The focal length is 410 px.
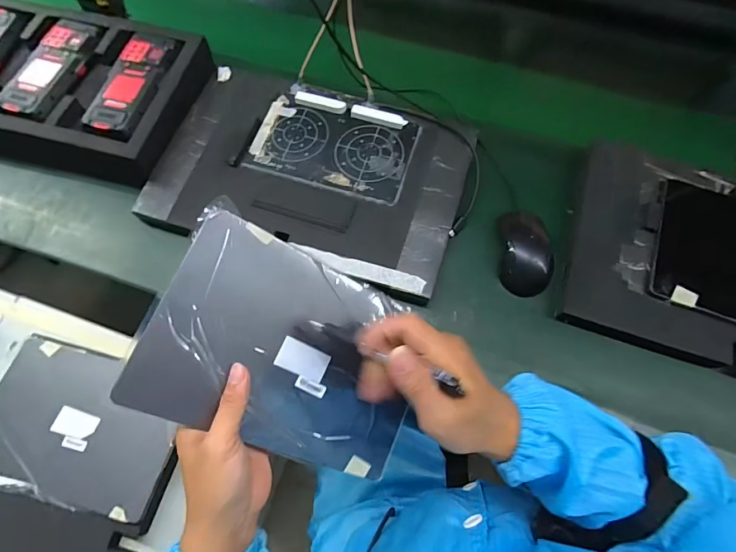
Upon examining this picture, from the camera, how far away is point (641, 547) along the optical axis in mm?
327

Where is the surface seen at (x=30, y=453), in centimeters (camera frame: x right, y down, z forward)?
(-41.1, 21.6, 50.2)

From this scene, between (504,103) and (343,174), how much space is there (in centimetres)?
32.2

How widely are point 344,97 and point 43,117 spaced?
38.7 centimetres

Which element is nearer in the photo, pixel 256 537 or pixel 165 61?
pixel 256 537

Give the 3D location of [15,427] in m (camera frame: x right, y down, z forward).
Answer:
(-0.441, 0.189, 0.514)

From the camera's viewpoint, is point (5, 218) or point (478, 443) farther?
point (5, 218)

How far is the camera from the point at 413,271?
0.489 metres

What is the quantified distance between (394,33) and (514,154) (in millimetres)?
426

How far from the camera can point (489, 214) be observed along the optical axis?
1.745ft

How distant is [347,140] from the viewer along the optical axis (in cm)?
55.0

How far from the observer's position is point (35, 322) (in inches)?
23.75

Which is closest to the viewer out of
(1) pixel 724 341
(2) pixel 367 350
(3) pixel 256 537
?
(2) pixel 367 350

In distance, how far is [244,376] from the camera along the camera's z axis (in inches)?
13.12

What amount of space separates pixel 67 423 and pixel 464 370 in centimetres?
51.3

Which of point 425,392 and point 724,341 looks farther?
point 724,341

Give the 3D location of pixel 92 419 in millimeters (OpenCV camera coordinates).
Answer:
(-350, 182, 522)

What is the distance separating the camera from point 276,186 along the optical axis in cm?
52.6

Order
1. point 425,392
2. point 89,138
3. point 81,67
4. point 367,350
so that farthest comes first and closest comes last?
point 81,67 > point 89,138 > point 367,350 > point 425,392

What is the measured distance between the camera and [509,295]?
1.656 ft

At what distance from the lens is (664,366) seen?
0.471m

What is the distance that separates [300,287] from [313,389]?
0.309ft

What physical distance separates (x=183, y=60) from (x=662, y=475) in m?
0.701
